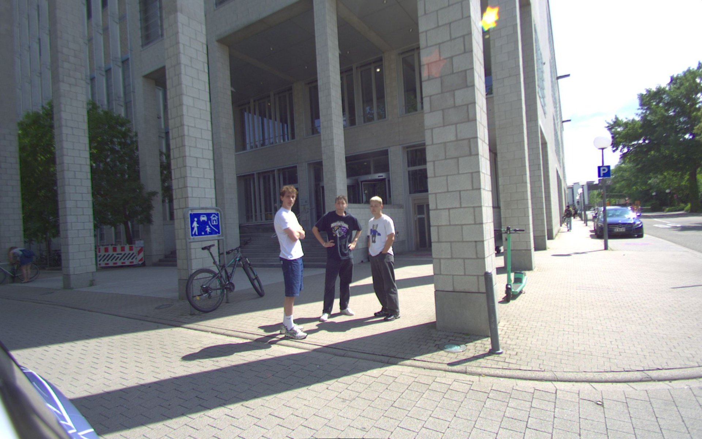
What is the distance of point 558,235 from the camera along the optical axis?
20.3 metres

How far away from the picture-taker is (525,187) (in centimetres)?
872

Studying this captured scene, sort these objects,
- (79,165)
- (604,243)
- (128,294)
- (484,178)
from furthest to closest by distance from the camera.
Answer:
(604,243), (79,165), (128,294), (484,178)

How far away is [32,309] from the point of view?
7.58 metres

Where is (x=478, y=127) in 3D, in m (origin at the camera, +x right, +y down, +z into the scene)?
(1.54, -1.03, 4.24)

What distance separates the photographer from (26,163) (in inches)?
652

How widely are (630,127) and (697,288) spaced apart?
5353 centimetres

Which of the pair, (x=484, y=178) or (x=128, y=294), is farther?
(x=128, y=294)

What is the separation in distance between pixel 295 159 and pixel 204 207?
40.8ft

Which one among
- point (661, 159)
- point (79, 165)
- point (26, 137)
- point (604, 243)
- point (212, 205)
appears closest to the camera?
point (212, 205)

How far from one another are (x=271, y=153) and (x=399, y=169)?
7876mm

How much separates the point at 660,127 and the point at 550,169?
41.5 m

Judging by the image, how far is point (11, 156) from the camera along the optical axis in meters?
13.3

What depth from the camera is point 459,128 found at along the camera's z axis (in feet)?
14.2

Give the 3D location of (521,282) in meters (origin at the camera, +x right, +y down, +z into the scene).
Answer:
(3.03, 1.09, 6.30)

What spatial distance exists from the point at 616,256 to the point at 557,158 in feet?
87.4

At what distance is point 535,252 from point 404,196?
7.93 metres

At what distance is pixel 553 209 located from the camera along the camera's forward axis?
18.1m

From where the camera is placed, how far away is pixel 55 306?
26.0 ft

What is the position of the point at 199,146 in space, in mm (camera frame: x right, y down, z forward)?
(-2981, -1423, 7441)

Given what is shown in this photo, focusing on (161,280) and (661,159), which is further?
(661,159)

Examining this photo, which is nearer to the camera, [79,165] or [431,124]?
[431,124]

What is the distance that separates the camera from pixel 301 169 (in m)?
19.3
